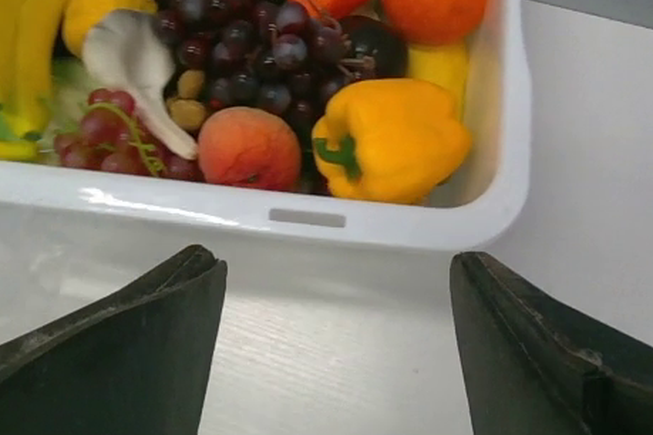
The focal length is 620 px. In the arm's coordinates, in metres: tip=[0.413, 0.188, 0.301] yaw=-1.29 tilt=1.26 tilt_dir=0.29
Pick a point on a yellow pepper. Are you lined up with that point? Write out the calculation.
Yellow pepper: pixel (389, 134)
Going straight down, the gripper lands at: (351, 365)
Gap right in the image ≈ 0.022 m
Gap up in the image ≈ 0.108 m
Image right, in the arm's axes = (cos(yaw), sin(yaw)) = (cos(-1.29), sin(-1.29)) = (0.277, -0.961)
Image up, in the arm's axes = (-sin(yaw), cos(yaw)) = (0.961, 0.277)
Move = gap right × image right + gap up × image up = 0.022 × (0.277, -0.961) + 0.108 × (0.961, 0.277) = (0.110, 0.009) m
Goal = tip + move = (0.413, 0.188) + (0.110, 0.009) = (0.523, 0.197) m
Length of the move = √(0.110² + 0.009²) = 0.110 m
Lined up (within 0.02 m)? 0.110 ≥ 0.02, so no
